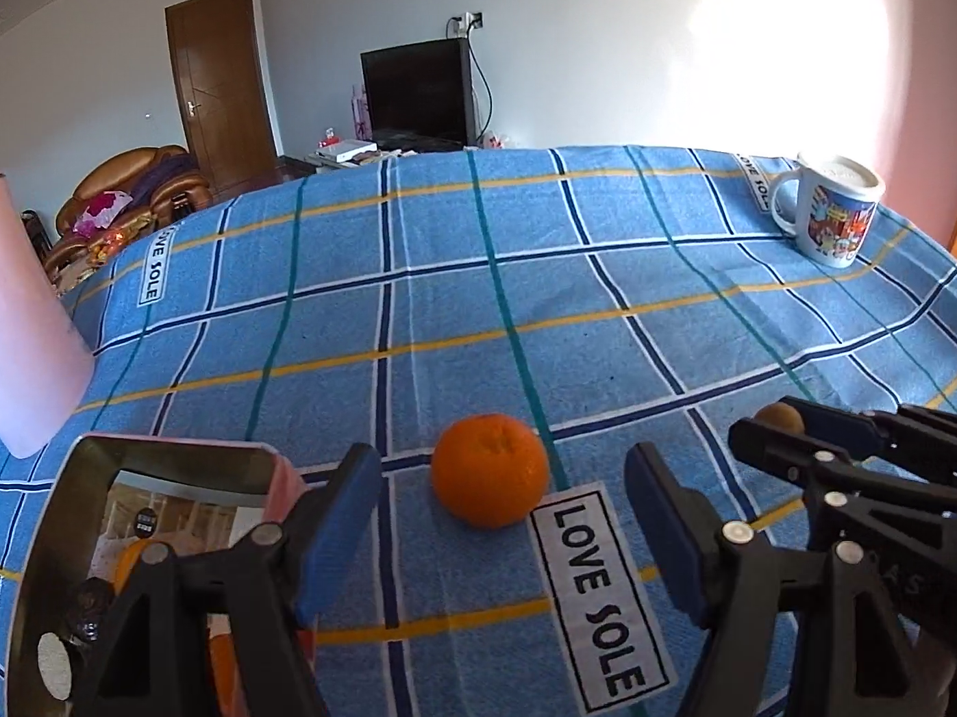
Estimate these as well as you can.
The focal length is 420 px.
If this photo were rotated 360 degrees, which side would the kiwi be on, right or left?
right
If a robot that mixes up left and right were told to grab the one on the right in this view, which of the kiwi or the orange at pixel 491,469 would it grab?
the orange
